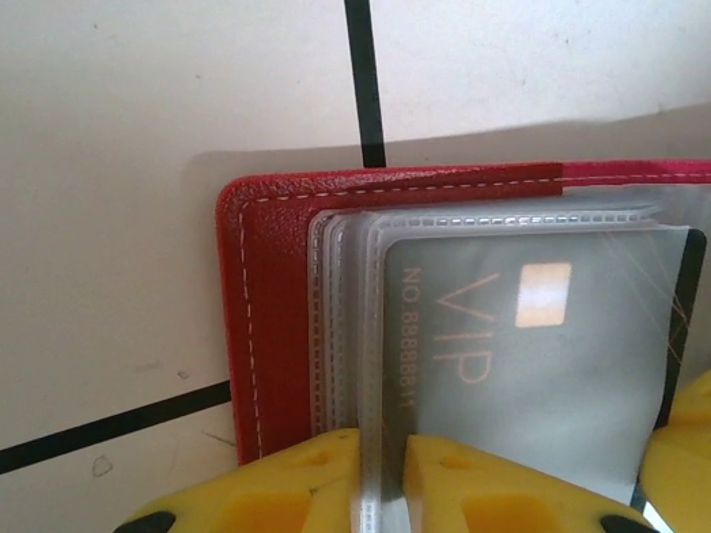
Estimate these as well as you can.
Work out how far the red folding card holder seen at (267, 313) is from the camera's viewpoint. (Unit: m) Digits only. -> 0.082
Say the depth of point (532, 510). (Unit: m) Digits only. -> 0.068
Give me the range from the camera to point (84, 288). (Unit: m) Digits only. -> 0.077
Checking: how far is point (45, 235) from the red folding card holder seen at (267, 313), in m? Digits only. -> 0.032
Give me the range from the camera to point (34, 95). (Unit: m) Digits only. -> 0.068
